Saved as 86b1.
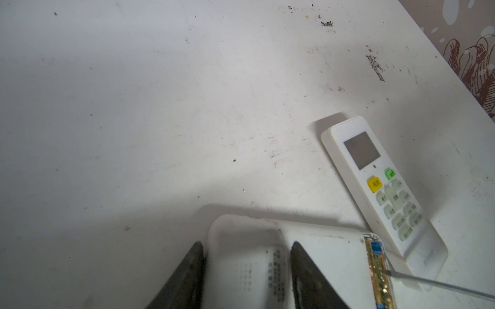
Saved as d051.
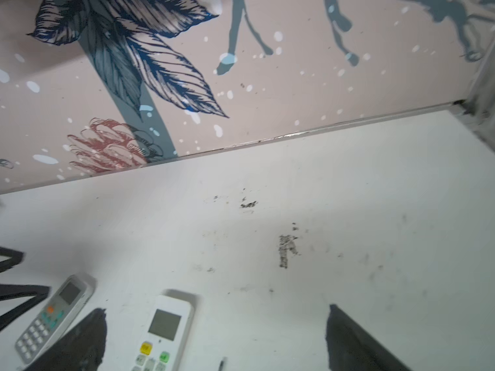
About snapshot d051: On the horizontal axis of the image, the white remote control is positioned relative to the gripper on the left.
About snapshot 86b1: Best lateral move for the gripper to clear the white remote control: left.
